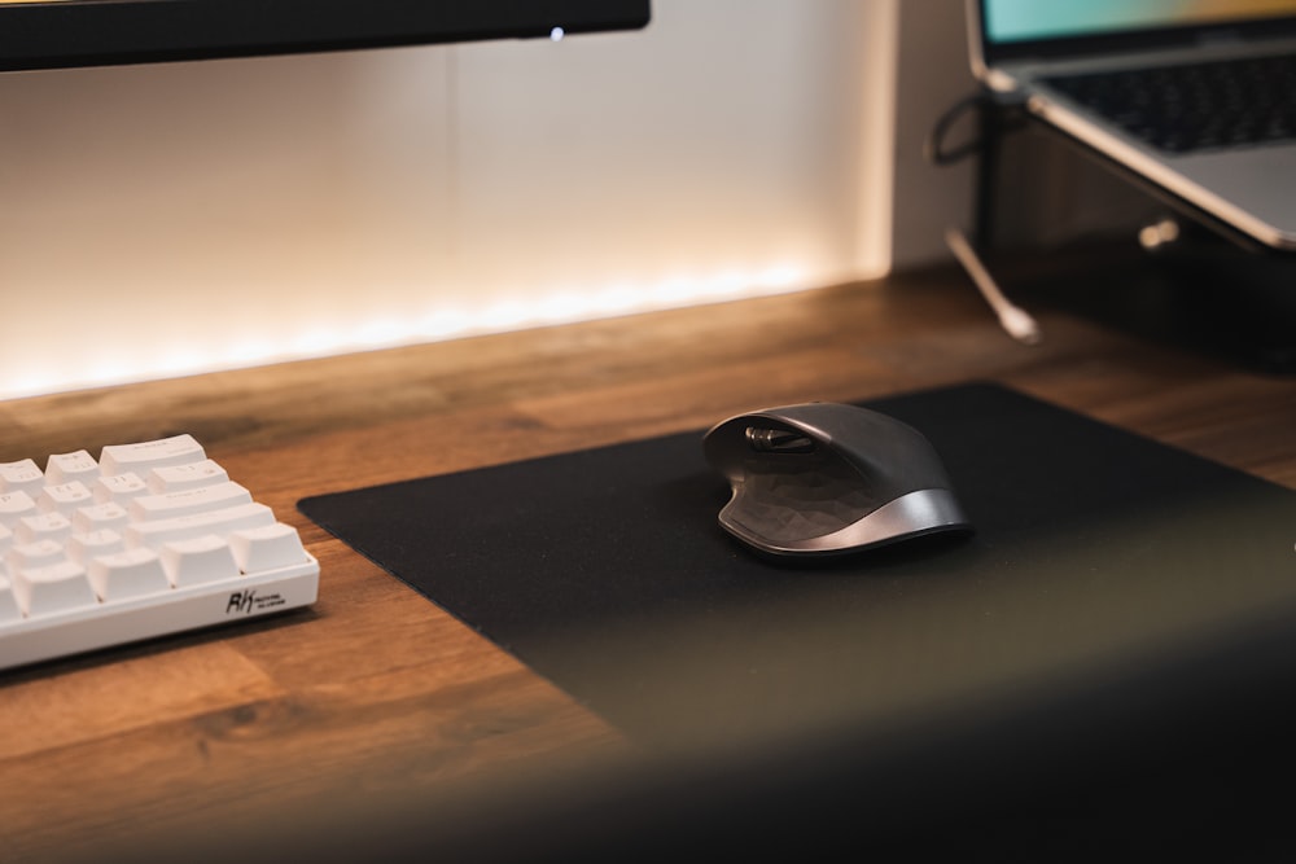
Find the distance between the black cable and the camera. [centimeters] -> About 120.5 centimeters
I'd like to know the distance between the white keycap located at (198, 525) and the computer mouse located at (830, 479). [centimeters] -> About 22.6 centimeters
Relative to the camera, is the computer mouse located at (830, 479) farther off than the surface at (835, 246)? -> No
